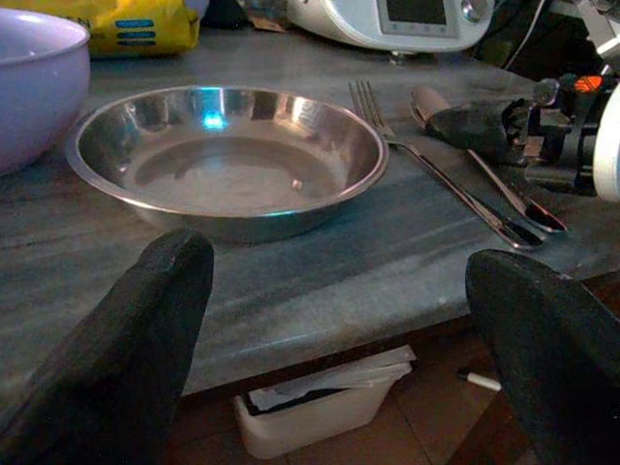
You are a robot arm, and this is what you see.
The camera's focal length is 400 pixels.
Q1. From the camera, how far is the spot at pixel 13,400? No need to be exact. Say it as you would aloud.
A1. One hundred eleven millimetres

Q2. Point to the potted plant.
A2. Not in frame

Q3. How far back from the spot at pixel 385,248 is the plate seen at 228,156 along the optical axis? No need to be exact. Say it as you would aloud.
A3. Forty-eight millimetres

